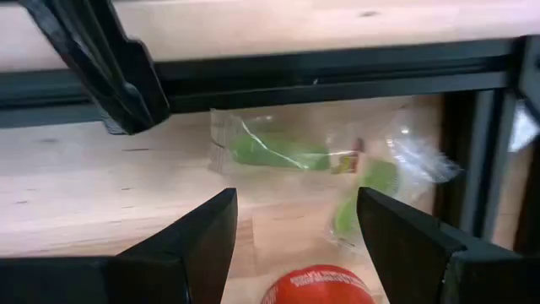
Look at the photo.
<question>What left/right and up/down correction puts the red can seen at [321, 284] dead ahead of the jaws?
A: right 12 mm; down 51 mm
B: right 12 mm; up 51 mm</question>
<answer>A</answer>
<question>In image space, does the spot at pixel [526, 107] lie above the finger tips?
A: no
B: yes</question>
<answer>B</answer>
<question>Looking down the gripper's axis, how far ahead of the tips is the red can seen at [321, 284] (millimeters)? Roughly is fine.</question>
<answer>5 mm</answer>
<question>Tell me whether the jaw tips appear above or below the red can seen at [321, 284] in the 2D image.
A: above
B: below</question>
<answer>A</answer>
